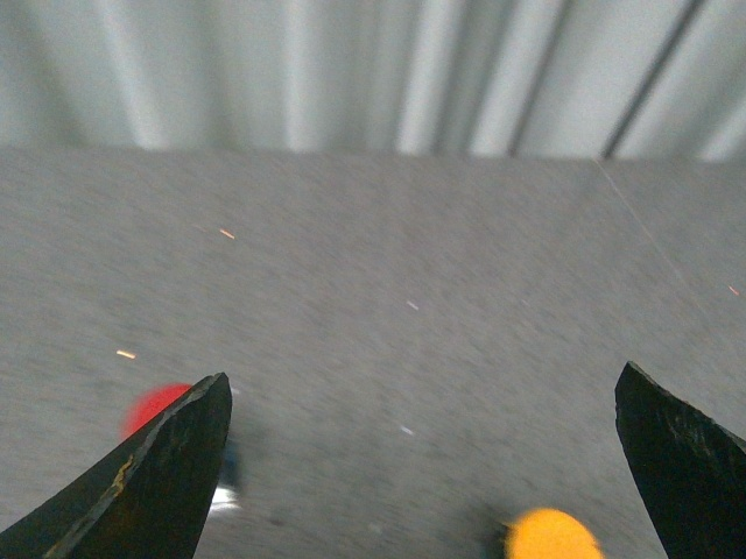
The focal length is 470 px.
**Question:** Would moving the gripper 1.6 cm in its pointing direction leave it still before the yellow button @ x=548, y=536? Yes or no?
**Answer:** Yes

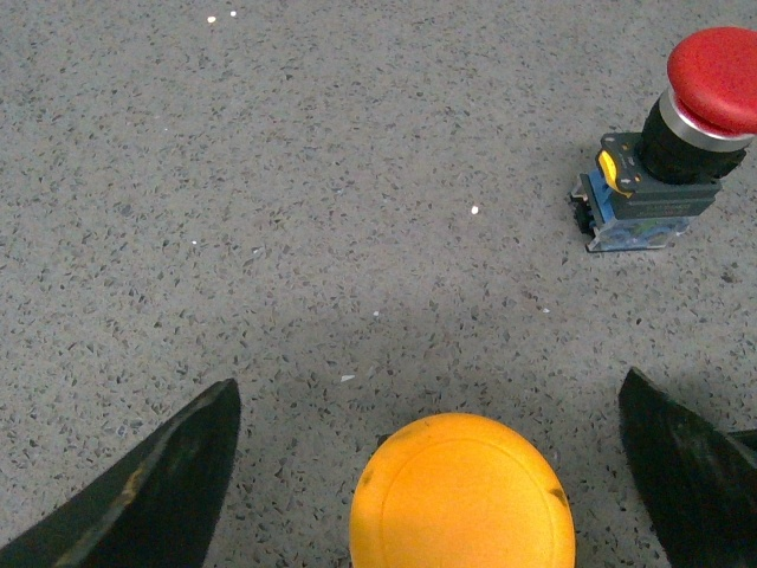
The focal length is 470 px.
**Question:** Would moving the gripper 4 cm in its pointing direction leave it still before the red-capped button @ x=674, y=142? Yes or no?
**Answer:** Yes

